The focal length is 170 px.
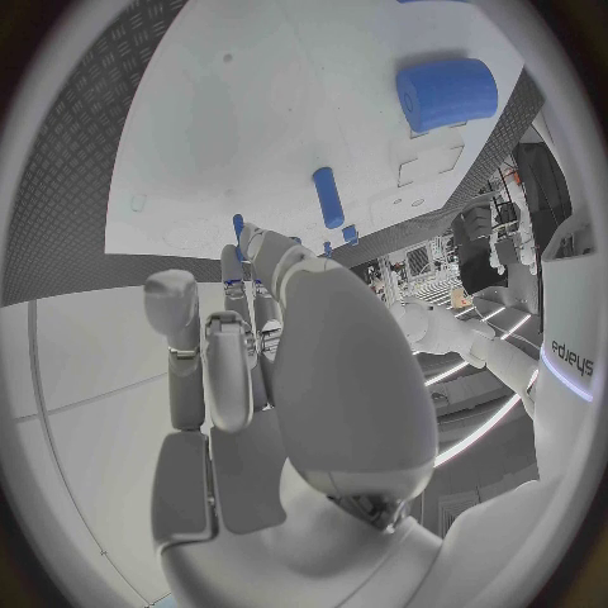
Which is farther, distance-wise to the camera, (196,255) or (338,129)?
(196,255)

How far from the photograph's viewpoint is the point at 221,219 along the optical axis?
6.20 inches

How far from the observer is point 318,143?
0.094 metres

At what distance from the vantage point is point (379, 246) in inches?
18.80

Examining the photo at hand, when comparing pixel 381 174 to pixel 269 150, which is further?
pixel 381 174

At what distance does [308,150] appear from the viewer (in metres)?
0.098

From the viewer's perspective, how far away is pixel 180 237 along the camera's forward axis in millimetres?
162

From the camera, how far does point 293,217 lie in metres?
0.193

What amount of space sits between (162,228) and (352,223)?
253 mm

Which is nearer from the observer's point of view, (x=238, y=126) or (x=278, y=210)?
(x=238, y=126)

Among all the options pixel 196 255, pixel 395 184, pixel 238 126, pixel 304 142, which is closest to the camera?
pixel 238 126

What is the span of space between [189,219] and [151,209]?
0.039m

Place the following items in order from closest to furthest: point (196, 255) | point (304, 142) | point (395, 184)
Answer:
point (304, 142) → point (395, 184) → point (196, 255)

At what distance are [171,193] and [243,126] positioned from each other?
0.072 m

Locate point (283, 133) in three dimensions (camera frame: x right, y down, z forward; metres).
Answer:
(-0.009, -0.080, 0.082)

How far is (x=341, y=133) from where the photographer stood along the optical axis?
0.288 ft

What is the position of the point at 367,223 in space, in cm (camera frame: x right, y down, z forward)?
(11.9, -10.7, 26.2)

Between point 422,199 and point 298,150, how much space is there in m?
0.229

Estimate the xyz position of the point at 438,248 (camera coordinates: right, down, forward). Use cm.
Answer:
(238.7, -73.4, 224.9)

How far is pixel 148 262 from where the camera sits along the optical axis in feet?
0.595

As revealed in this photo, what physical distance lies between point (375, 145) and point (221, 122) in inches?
4.19

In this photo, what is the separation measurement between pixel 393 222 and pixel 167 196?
0.336 metres

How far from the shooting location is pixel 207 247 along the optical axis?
21.0cm
